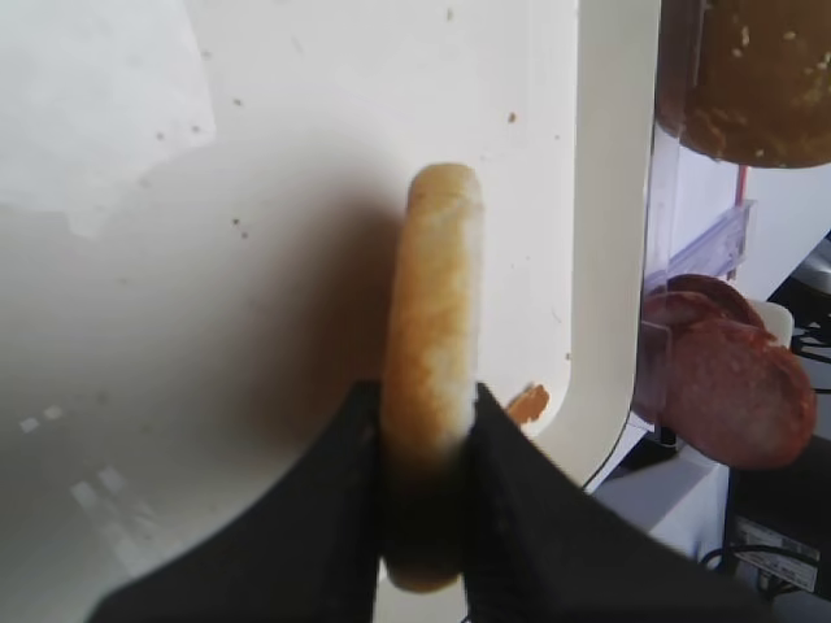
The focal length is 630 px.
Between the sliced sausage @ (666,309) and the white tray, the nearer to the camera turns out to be the white tray.
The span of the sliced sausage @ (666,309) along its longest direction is 1.3 inches.
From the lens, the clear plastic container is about 14.4 inches away.
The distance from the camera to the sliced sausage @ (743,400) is 9.7 inches.
